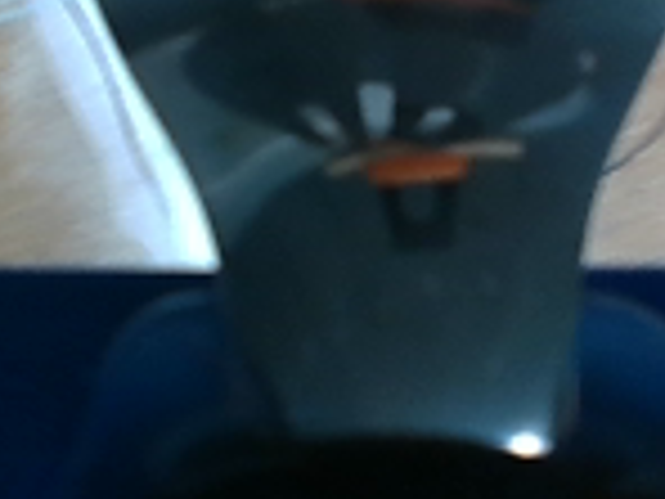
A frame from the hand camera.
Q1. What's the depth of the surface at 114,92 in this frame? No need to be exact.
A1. Roughly 33 cm.

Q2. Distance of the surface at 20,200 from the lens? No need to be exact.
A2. Roughly 32 cm.

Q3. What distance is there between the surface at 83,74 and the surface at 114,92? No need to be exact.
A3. Roughly 1 cm.

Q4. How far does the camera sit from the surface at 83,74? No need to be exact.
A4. Roughly 33 cm.

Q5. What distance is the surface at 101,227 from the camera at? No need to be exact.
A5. Roughly 33 cm.

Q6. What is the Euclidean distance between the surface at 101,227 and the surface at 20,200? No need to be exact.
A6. Roughly 2 cm.

